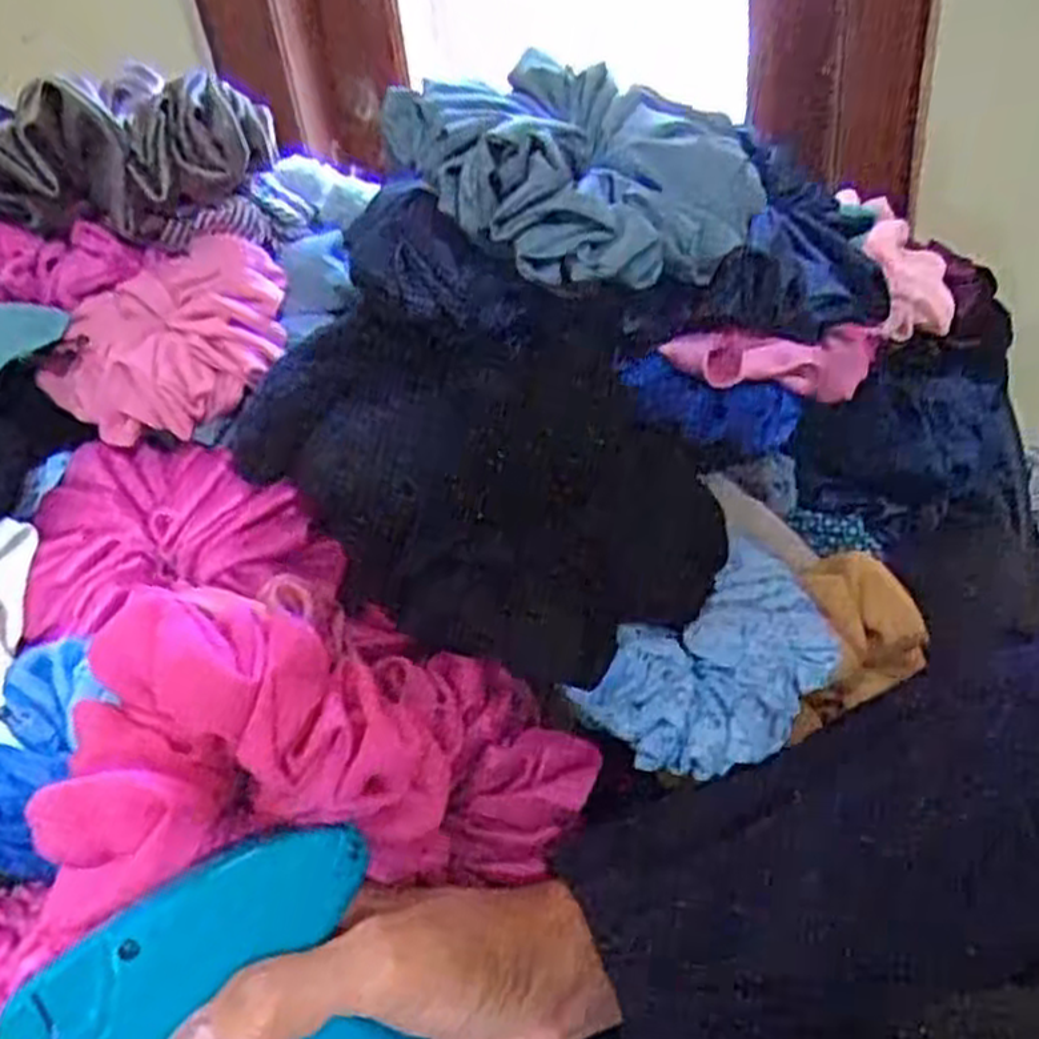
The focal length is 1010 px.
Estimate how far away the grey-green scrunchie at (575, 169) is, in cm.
36.6
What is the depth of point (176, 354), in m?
0.385
